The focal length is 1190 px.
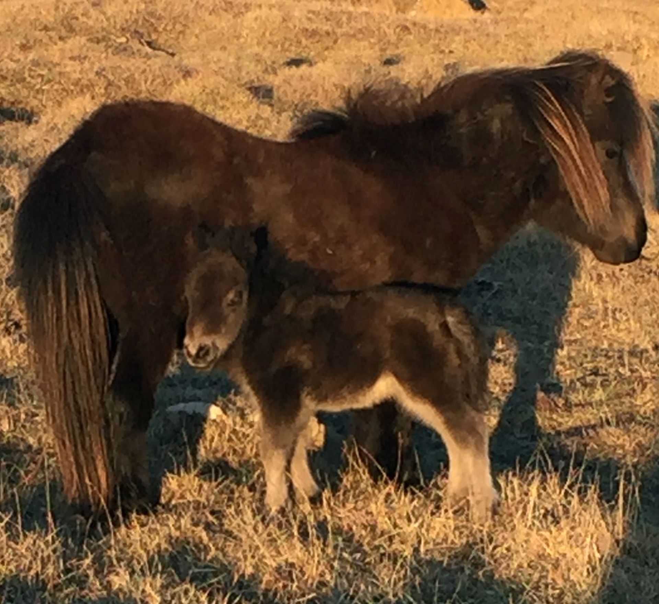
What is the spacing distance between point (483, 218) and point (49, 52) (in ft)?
49.2

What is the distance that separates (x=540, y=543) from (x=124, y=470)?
5.48ft

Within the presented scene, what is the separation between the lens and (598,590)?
159 inches

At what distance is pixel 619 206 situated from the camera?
5422 millimetres

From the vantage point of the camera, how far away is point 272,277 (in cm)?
493

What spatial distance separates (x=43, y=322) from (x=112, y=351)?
0.31 m

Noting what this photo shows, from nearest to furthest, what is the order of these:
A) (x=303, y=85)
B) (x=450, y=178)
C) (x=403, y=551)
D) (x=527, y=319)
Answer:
(x=403, y=551)
(x=450, y=178)
(x=527, y=319)
(x=303, y=85)

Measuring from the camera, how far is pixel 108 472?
4.71m

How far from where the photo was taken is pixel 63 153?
4.78 m

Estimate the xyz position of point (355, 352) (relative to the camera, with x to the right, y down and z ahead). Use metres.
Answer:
(0.10, 0.20, 4.71)

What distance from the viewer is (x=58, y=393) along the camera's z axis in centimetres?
461

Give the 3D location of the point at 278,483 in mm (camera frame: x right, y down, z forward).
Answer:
(-202, 724, 4750)

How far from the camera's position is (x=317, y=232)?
499 centimetres

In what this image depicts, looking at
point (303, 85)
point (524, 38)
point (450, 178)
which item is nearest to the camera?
point (450, 178)

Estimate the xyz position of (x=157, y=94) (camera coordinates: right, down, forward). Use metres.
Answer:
(-2.17, -2.62, 15.02)

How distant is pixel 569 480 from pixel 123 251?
2.08 meters

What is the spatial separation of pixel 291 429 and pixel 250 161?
3.77 feet

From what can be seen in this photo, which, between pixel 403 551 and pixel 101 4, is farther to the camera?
pixel 101 4

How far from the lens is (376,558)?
14.2 feet

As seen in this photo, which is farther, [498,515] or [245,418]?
[245,418]

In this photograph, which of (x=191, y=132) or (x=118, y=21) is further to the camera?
(x=118, y=21)

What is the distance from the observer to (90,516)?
466 cm

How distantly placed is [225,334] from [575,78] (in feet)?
6.67
